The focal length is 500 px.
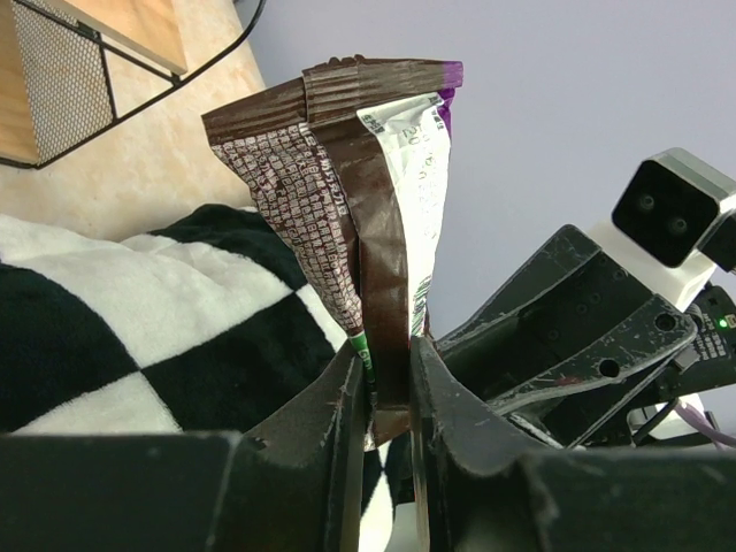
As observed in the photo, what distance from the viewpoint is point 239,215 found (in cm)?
48.6

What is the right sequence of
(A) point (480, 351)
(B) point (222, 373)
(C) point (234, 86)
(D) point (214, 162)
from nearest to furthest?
(A) point (480, 351) → (B) point (222, 373) → (D) point (214, 162) → (C) point (234, 86)

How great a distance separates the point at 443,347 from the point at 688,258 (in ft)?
0.415

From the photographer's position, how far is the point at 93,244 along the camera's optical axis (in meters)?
0.334

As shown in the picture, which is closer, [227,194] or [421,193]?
[421,193]

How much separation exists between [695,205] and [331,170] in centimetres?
18.2

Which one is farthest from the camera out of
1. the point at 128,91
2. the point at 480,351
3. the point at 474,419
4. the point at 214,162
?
the point at 214,162

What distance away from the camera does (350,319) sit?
0.126 meters

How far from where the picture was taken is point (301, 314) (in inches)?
14.87

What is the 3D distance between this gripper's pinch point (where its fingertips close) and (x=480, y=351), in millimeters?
73

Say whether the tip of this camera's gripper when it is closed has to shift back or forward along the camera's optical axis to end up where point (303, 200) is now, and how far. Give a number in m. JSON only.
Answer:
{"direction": "back", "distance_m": 0.036}

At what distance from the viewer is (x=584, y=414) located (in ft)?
0.695

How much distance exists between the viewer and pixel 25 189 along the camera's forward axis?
1.311 ft

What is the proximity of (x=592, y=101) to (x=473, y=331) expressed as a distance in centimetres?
69.8

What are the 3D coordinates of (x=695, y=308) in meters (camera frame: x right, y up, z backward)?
(0.181, -0.018, -0.266)

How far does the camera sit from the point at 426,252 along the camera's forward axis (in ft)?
0.412

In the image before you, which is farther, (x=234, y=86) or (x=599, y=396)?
(x=234, y=86)

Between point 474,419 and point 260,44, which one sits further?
point 260,44

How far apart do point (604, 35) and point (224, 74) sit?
57.2 cm

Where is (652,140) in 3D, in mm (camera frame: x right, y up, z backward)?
(437, 208, -741)

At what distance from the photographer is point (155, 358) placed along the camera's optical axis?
265mm

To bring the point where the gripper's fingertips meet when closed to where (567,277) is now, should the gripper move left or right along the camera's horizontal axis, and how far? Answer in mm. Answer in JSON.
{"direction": "right", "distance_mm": 84}

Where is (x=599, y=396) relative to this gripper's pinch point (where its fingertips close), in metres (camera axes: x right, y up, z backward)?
(0.094, -0.033, -0.061)

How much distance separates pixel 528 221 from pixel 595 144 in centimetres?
15.7

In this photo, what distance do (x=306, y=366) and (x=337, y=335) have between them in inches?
2.34

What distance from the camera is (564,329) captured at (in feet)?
0.725

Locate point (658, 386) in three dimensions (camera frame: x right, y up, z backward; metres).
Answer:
(0.165, -0.063, -0.273)
